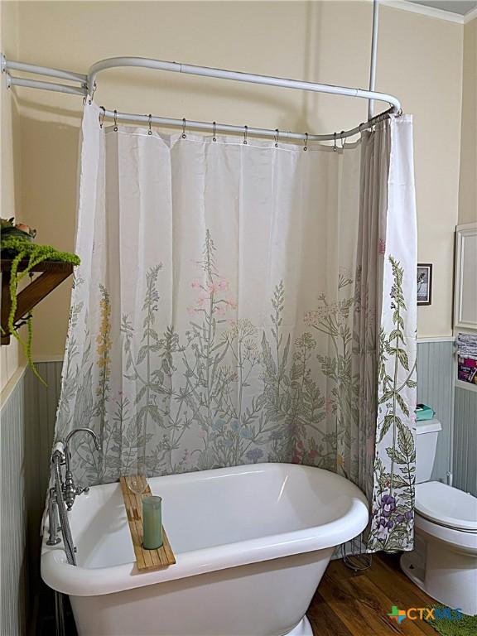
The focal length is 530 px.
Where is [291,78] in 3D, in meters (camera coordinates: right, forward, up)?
(0.26, 2.62, 1.19)

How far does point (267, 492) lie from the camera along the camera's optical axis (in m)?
2.46

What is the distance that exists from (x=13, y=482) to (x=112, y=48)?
1.81 meters

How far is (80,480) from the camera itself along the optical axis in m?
2.24

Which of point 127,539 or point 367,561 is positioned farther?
point 367,561

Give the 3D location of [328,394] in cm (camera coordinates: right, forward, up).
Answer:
(44, 260, -38)

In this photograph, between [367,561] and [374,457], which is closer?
[374,457]

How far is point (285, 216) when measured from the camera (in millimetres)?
2490

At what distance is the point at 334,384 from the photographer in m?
2.58

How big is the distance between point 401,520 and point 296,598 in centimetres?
59

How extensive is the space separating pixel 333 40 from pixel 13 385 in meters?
2.25

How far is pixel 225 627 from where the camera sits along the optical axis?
6.23 feet

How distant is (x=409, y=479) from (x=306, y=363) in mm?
694

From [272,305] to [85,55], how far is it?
1362mm

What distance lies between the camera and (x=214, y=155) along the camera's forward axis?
235 centimetres

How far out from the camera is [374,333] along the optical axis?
2260 millimetres

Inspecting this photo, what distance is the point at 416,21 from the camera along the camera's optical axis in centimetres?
288

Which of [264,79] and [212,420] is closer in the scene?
[264,79]

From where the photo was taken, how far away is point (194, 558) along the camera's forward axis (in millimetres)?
1709

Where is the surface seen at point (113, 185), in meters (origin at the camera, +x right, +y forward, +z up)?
(-0.52, 2.20, 0.55)

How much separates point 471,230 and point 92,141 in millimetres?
2108
